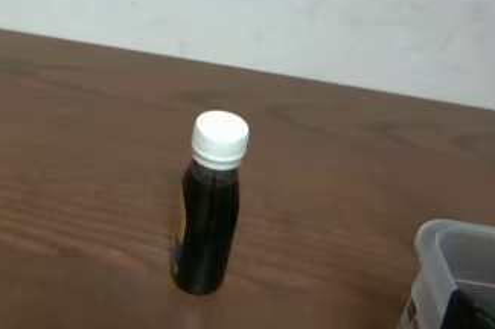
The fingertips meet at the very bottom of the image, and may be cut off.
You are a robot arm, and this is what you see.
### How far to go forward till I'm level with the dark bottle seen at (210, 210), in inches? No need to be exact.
Approx. 6 in.

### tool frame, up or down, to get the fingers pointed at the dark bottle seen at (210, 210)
Down.

